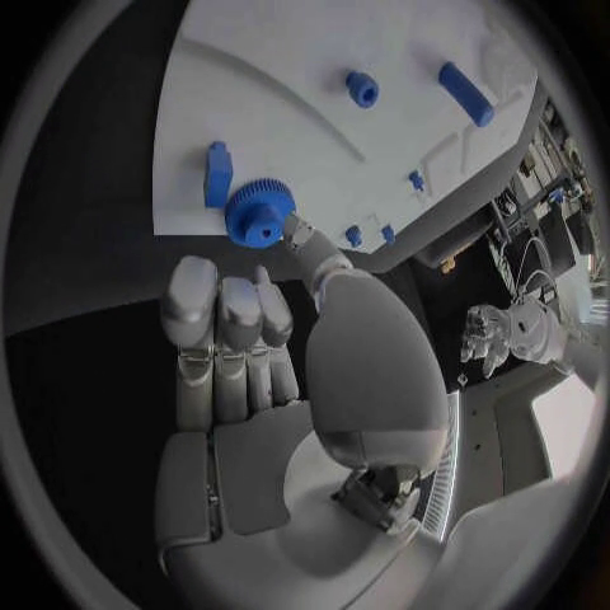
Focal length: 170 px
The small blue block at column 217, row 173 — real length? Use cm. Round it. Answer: Around 3 cm long.
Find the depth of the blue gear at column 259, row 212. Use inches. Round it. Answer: I'd say 5 in.
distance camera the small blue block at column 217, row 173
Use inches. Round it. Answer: 3 in from the camera.
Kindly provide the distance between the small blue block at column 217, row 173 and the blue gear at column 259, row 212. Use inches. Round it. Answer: They're about 2 in apart.
